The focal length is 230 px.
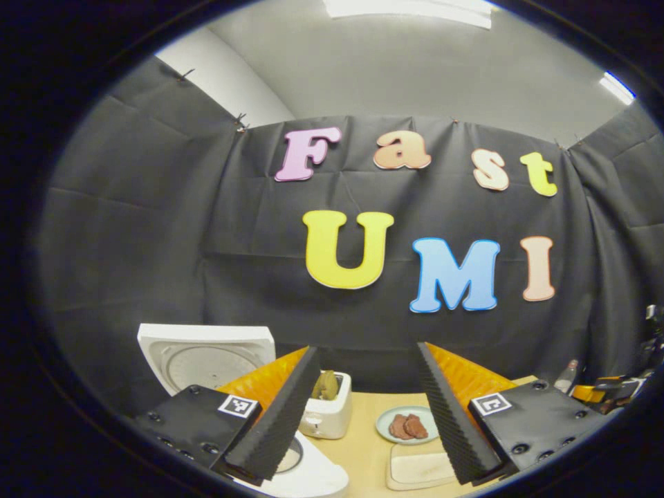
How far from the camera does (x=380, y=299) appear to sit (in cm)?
80.8

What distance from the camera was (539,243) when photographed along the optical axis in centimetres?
61.3

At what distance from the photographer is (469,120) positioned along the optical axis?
1.721 m

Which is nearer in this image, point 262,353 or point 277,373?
point 277,373

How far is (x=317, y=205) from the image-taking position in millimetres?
926

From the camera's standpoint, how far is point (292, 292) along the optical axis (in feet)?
2.879

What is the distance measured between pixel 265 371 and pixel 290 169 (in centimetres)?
103.4

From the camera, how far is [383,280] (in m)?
0.814

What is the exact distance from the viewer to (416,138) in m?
0.873

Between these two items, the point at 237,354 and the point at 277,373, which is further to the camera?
the point at 237,354

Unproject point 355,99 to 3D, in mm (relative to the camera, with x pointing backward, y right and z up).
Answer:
(-1945, 180, 1902)

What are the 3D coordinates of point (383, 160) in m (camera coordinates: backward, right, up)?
(-0.900, 0.219, 0.456)

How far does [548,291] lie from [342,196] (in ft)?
3.318

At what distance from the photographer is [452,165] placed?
0.799 metres

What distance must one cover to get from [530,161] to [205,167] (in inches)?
63.60

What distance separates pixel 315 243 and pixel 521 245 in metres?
0.862

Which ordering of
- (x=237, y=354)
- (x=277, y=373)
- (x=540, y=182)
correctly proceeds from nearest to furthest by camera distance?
(x=277, y=373) → (x=237, y=354) → (x=540, y=182)

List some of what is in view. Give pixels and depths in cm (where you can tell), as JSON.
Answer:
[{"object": "plate", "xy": [405, 424]}, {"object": "rice cooker", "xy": [297, 469]}, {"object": "toaster", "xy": [328, 412], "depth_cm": 41.3}]
